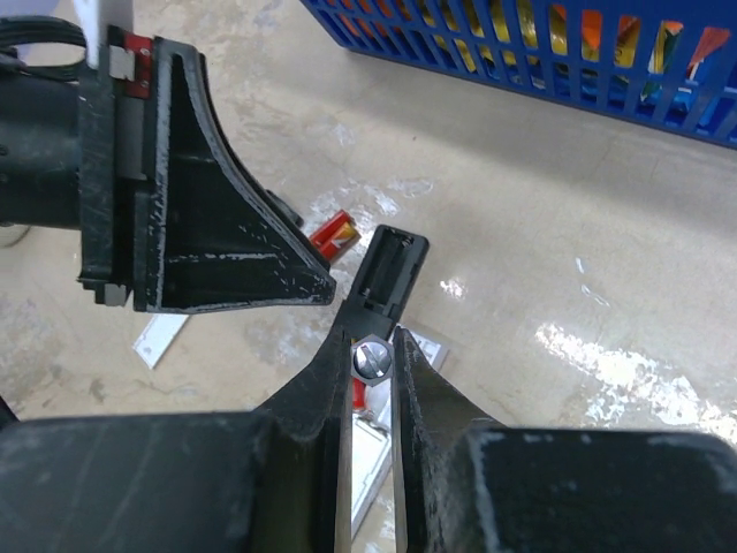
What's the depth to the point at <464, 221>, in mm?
285 mm
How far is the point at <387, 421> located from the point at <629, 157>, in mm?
204 mm
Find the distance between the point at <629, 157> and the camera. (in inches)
10.1 in
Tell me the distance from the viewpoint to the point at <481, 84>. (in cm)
30.5 cm
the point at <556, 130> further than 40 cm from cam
No
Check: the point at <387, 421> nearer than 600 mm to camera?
Yes
